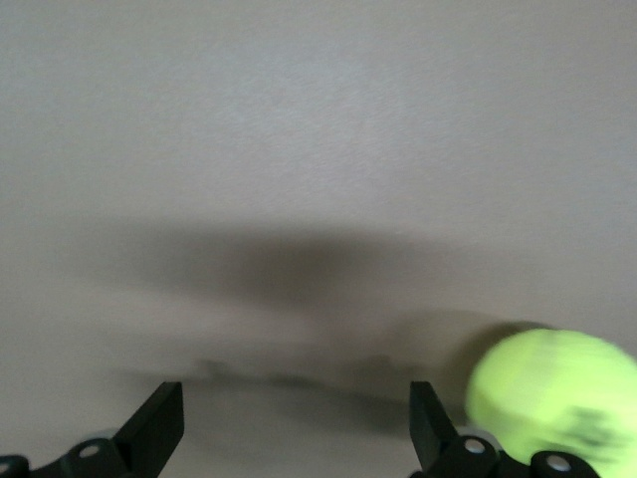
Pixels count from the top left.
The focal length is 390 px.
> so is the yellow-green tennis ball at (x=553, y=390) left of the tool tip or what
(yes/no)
no
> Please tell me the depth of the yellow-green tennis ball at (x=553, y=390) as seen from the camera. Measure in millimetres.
approximately 146 millimeters
